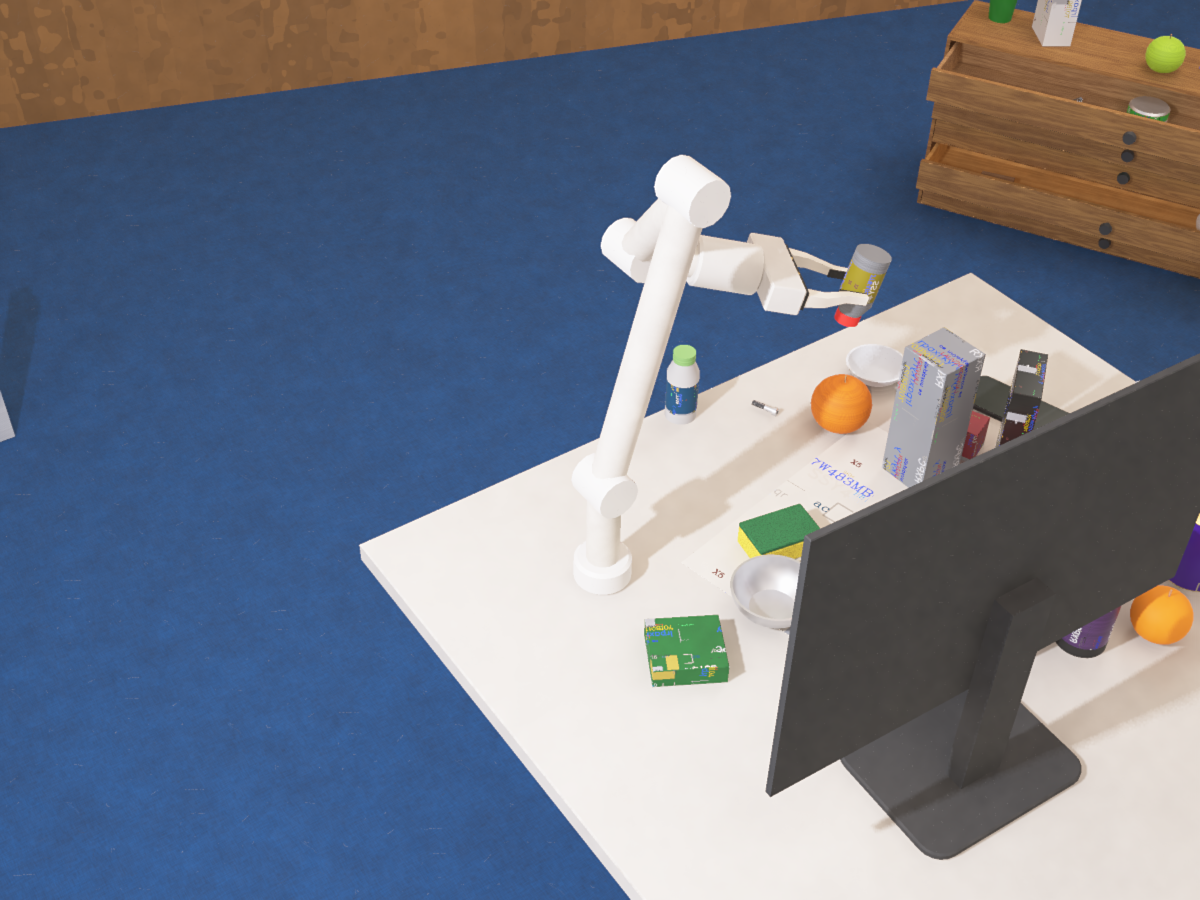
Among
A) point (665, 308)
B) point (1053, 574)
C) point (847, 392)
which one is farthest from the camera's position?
point (847, 392)

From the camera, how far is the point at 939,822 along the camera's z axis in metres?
1.52

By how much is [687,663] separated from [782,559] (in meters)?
0.20

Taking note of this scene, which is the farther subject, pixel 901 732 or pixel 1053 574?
pixel 901 732

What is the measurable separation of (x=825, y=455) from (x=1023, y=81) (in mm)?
1692

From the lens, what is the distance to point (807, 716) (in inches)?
52.04

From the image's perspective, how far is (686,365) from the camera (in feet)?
6.36

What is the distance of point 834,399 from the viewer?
1.94 meters

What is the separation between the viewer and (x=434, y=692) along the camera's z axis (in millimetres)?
2408

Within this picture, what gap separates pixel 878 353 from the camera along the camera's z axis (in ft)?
6.88

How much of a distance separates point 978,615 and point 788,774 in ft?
0.77

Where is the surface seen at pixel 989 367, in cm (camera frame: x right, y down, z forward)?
(55.5, -11.8, 210.3)

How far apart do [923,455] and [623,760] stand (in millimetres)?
574

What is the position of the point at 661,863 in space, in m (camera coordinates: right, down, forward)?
(0.062, 0.417, 1.488)

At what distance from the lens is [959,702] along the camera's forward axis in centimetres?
163.6

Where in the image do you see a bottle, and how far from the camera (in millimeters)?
(682, 386), 1954 millimeters

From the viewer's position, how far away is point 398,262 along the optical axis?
130.88 inches

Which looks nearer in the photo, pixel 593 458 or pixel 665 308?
pixel 665 308
